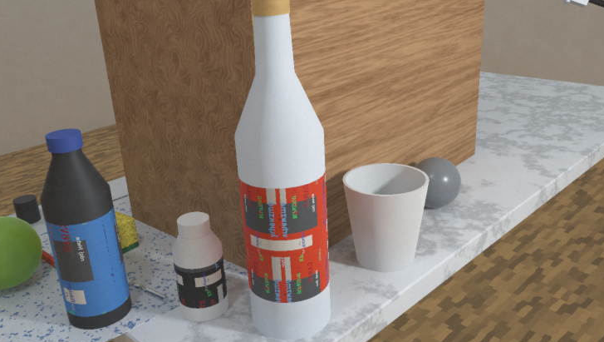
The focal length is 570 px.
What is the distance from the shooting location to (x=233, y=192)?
0.610 meters

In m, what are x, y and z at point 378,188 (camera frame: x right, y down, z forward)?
(0.088, 0.020, 0.661)

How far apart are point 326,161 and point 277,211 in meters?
0.172

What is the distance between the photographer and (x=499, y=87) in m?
1.333

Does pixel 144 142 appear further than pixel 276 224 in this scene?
Yes

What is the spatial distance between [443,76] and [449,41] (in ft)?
0.156

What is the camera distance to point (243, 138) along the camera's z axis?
467mm

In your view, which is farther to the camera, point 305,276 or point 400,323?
point 400,323

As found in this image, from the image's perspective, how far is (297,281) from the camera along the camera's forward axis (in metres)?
0.501

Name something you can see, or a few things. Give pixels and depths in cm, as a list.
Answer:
- bottle (83, 235): 51.5 cm
- cup (385, 215): 58.5 cm
- cylinder (27, 208): 76.8 cm
- ball (440, 181): 72.4 cm

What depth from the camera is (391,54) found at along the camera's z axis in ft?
2.265

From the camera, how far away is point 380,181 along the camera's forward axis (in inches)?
25.95

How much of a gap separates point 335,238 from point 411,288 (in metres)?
0.118

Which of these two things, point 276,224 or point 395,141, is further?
point 395,141

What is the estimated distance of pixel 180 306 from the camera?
0.562 meters

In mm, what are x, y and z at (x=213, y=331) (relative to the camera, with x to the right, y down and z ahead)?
(-83, 151, 539)

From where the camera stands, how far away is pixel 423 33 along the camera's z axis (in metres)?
0.736

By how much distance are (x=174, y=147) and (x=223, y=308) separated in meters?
0.200
